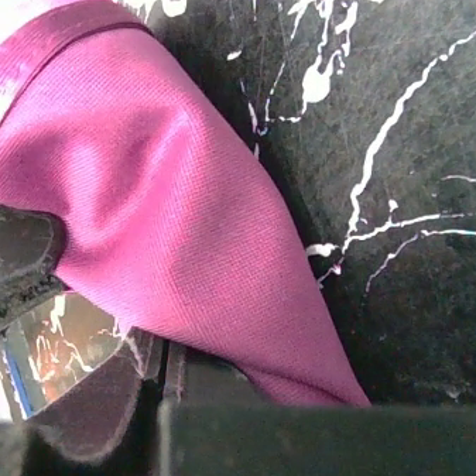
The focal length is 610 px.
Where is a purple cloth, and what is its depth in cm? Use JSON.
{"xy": [81, 133], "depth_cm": 10.7}
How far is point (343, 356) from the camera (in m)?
0.11
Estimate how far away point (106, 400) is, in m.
0.09
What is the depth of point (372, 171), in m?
0.10
